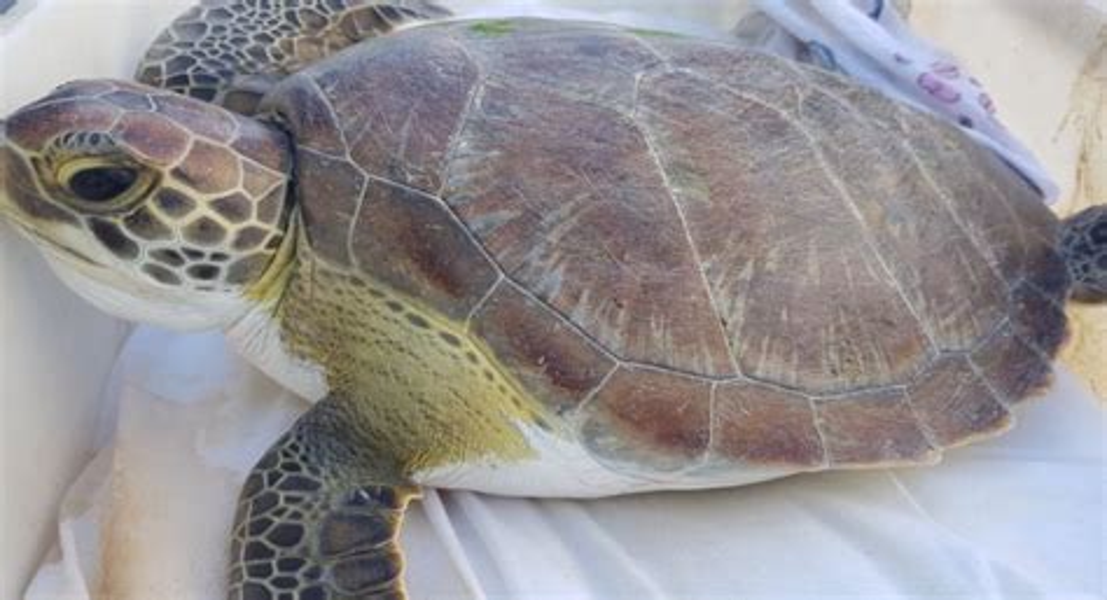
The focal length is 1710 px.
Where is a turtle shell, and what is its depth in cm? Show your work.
Location: (690, 236)
Opposite edges: (269, 103), (1054, 349)
Span in pixels = √((1054 - 269)² + (349 - 103)²) = 823 px
Physical span ≈ 30.0 cm
Distance from the camera = focal length · physical span / span in pixels = 1710 · 30.0 / 823 = 62.3 cm
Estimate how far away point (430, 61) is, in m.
0.637
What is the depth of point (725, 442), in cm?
61.0
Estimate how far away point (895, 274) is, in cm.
65.0
